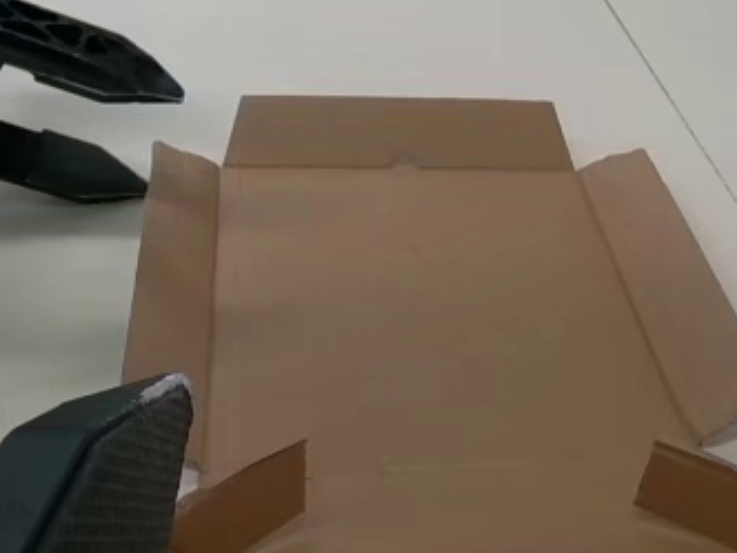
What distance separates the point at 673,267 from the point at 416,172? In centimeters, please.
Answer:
12.8
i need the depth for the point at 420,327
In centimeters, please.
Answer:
34.3
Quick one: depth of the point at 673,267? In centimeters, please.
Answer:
37.1
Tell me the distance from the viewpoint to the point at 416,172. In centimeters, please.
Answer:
41.9
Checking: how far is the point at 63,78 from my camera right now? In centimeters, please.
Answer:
32.6
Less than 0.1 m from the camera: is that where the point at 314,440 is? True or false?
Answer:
False
